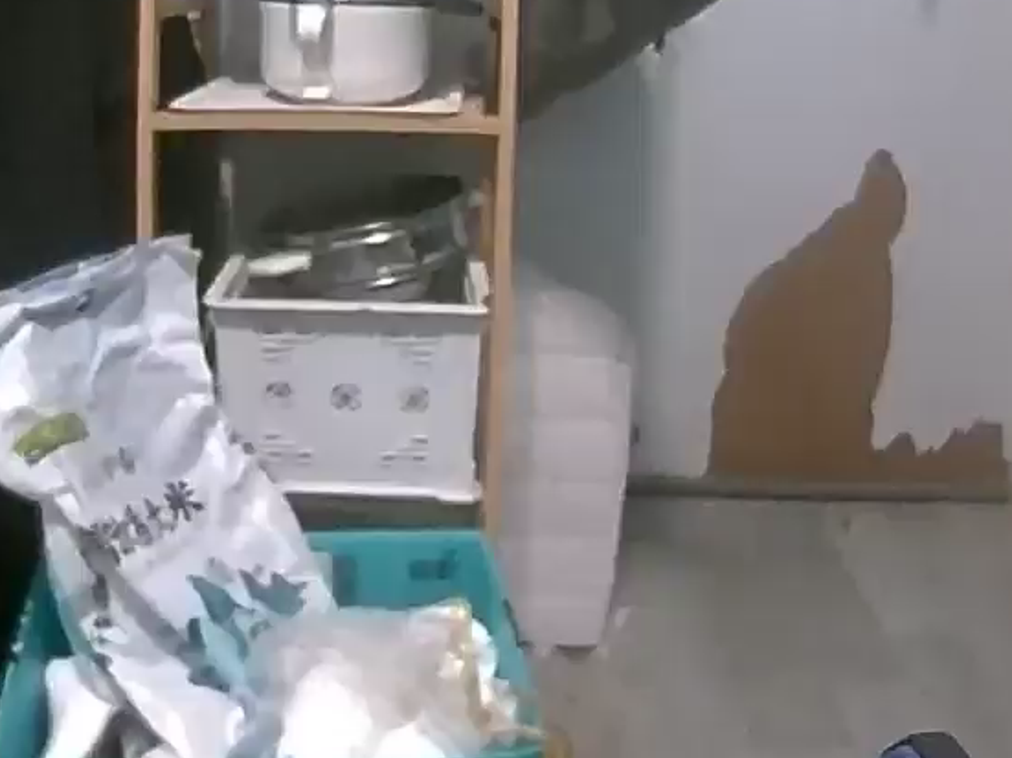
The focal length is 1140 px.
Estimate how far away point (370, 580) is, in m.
0.900
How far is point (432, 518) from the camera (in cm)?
94.6
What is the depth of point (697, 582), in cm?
157.1
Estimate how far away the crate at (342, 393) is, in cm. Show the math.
Physical span ≈ 16.5 cm
Edge pixels: (342, 495), (347, 299)
Apparent span = √((347 − 342)² + (495 − 299)²) = 196 px
Depth = focal length × physical span ÷ apparent span = 1140 × 16.5 ÷ 196 = 96.0 cm
